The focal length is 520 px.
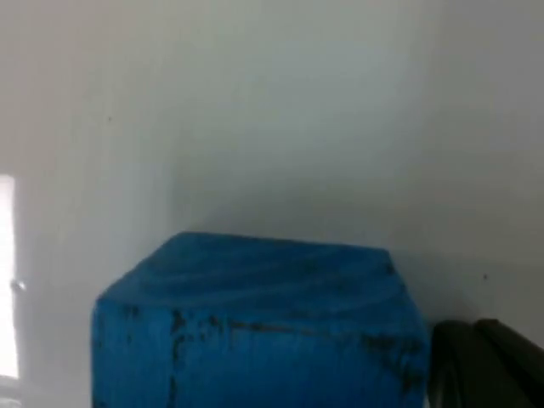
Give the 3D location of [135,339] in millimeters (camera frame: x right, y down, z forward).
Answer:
(-20, 18, 77)

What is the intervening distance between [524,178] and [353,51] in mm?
47

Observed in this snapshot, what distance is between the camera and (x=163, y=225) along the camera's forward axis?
0.13 meters

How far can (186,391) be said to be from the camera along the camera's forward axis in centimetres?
7.7

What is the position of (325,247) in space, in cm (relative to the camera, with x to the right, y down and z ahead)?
(1.3, 0.7, 12.0)

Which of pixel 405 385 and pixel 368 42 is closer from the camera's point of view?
pixel 405 385

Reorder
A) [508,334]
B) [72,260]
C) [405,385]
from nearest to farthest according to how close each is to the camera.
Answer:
[405,385], [508,334], [72,260]

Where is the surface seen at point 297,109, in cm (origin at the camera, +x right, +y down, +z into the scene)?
(0.6, -2.5, 11.7)

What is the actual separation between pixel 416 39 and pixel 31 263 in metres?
0.11

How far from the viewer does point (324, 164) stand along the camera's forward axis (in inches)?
4.67

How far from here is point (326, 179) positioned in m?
0.12

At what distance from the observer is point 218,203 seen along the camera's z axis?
4.86 inches

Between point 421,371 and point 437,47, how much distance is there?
0.233 ft

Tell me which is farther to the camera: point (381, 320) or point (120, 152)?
point (120, 152)

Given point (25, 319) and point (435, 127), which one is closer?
point (435, 127)

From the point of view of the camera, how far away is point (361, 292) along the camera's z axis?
91 millimetres

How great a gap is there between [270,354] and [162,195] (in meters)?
0.06

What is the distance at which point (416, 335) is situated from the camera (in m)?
0.07

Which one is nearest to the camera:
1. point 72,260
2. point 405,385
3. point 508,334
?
point 405,385

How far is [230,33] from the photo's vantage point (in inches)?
4.59

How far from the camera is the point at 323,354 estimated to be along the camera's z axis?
0.245 feet

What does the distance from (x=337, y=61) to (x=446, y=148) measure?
0.03 metres

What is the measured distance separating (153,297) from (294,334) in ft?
0.07
